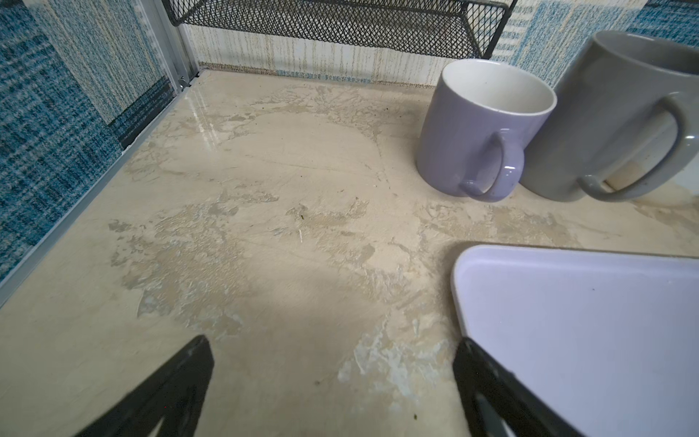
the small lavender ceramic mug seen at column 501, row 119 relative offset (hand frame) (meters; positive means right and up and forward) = 0.12, 0.06, 0.12
